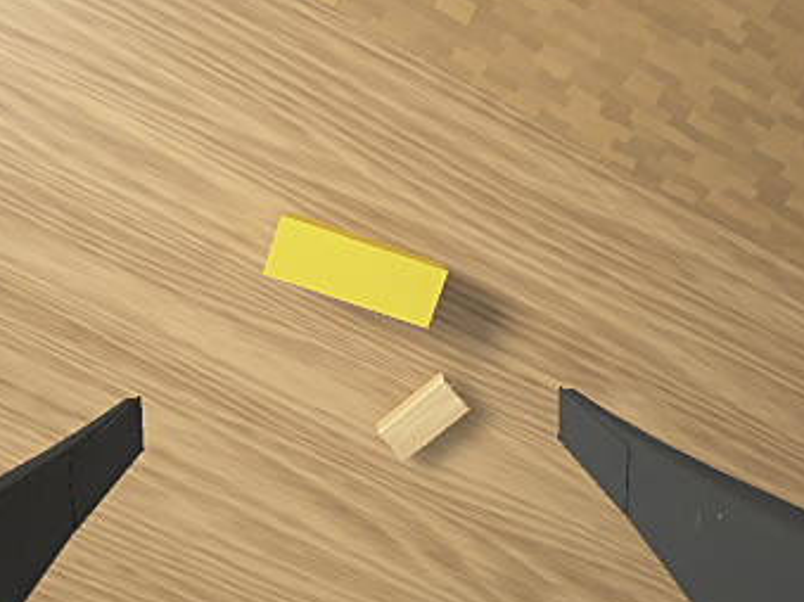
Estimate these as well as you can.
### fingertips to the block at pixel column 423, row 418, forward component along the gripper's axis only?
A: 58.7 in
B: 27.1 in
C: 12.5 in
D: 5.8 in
C

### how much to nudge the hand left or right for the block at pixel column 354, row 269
Right 0.1 in

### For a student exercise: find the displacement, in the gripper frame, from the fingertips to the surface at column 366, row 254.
Right 0.4 in / up 0.5 in / forward 11.2 in

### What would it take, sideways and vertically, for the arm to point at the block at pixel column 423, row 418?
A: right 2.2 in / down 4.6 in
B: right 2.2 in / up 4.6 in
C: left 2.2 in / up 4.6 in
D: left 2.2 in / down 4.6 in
A

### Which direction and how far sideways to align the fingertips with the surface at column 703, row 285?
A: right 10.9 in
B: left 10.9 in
A

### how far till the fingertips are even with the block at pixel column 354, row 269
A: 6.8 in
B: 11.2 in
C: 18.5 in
B

